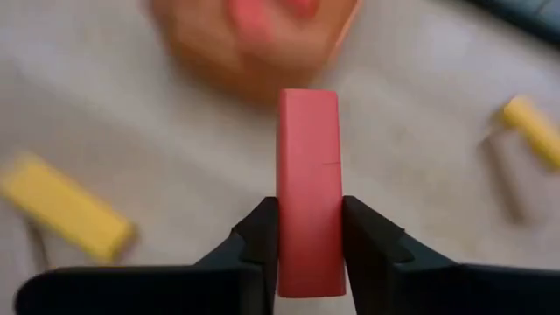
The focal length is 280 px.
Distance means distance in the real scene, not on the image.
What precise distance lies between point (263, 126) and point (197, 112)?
52 millimetres

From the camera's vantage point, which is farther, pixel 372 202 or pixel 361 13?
pixel 361 13

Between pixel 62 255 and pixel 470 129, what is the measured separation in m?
0.335

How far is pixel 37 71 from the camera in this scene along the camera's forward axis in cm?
20.2

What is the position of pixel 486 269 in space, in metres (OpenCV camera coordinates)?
(0.027, 0.014, 0.036)

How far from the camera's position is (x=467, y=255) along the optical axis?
21.6cm

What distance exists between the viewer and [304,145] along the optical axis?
0.327 ft

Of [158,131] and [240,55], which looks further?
[158,131]

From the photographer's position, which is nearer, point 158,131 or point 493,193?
point 158,131

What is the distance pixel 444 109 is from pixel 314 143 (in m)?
0.225

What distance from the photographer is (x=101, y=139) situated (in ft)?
0.635

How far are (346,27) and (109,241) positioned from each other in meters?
0.211

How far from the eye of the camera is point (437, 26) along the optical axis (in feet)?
1.032

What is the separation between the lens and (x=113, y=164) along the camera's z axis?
0.189 m

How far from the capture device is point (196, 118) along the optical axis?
0.214 metres

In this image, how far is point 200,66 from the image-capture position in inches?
7.54

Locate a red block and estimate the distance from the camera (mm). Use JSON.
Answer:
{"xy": [309, 175], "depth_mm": 96}

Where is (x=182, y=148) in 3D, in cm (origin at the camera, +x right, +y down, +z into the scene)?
(-7.2, -0.8, 20.3)
